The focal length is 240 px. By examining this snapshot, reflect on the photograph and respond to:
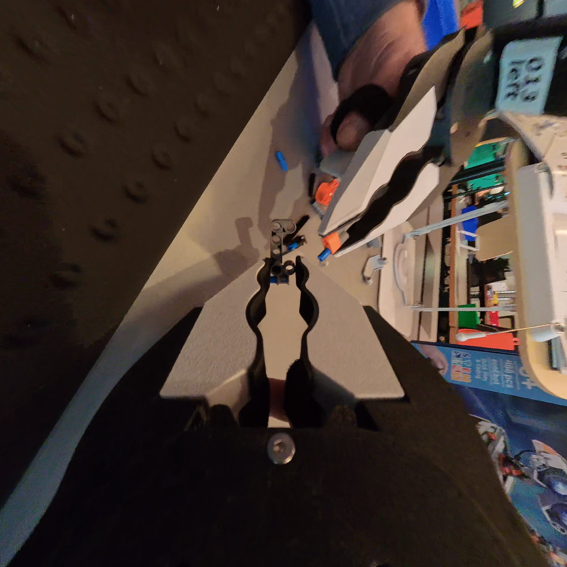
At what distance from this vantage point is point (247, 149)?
7.02 inches

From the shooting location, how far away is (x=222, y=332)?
0.08 meters

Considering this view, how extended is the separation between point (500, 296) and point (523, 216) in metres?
4.83

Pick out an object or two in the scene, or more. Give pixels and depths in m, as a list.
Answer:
- grey holed beam (277,242): 0.143 m

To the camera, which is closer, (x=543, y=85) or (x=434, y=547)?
(x=434, y=547)

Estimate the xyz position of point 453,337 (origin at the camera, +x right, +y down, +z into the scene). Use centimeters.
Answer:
(111.1, 35.4, 155.3)

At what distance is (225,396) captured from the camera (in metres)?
0.07

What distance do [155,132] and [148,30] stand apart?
0.05m

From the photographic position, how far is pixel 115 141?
98 millimetres

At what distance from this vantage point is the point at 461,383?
358 mm

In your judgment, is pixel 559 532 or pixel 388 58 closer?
pixel 388 58

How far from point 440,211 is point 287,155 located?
0.78 meters

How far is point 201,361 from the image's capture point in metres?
0.07

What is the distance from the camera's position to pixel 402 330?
41.4cm

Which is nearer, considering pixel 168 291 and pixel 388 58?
pixel 168 291

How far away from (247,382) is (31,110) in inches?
4.56

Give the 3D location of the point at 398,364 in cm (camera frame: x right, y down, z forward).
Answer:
(3.5, 2.5, 7.2)

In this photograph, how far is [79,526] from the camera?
39mm
